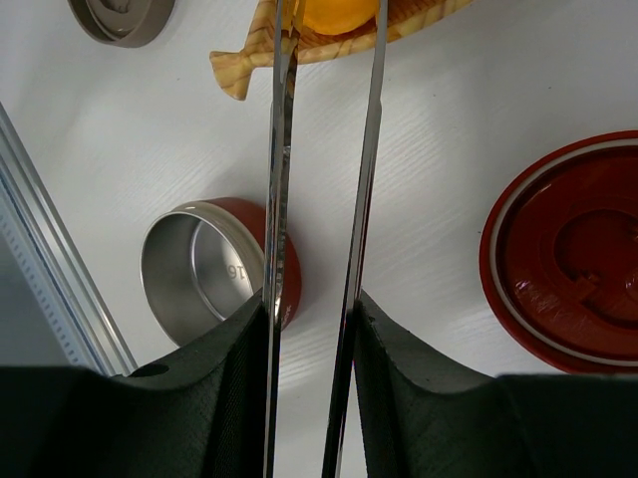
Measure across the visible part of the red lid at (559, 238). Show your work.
Actual span ≈ 10.7 cm
Endpoints: (559, 150), (559, 366)
Span in pixels = 366 - 150 = 216 px
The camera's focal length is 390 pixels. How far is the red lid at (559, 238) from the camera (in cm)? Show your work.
Depth = focal length × actual span / span in pixels = 390 × 10.7 / 216 = 19.3 cm
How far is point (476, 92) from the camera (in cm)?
19.7
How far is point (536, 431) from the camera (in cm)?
3.1
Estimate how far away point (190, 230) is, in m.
0.31
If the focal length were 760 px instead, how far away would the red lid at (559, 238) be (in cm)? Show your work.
Depth = focal length × actual span / span in pixels = 760 × 10.7 / 216 = 37.6 cm
